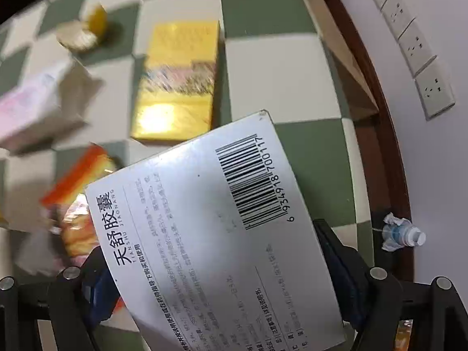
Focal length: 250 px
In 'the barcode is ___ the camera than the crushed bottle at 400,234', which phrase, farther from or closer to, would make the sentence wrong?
Farther from

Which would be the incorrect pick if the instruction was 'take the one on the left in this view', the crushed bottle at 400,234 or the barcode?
The crushed bottle

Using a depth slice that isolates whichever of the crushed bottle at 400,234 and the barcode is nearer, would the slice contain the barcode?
Yes

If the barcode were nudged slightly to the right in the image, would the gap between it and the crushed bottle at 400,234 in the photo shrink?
Yes

